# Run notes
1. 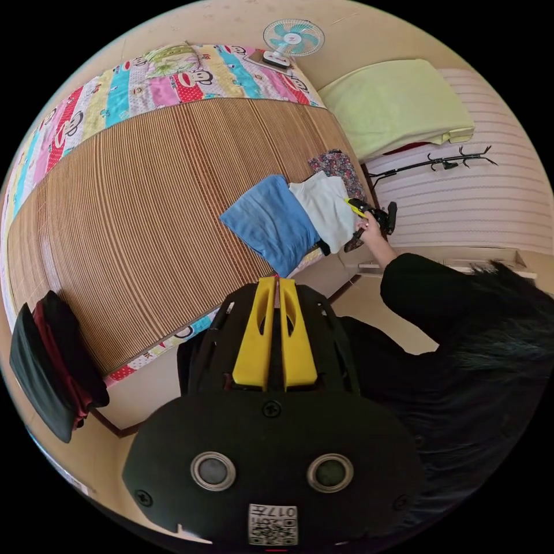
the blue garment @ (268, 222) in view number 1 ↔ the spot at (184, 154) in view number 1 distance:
401 mm
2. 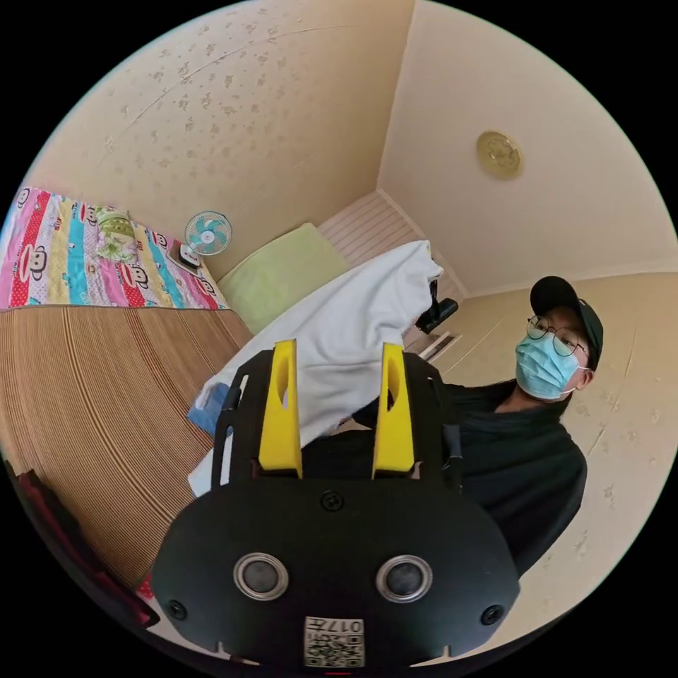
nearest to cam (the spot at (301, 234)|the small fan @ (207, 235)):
the small fan @ (207, 235)
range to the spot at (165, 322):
774 mm
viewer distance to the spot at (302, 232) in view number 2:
2272 mm
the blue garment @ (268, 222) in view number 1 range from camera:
558 mm
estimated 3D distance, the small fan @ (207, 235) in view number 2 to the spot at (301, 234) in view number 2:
1332 mm
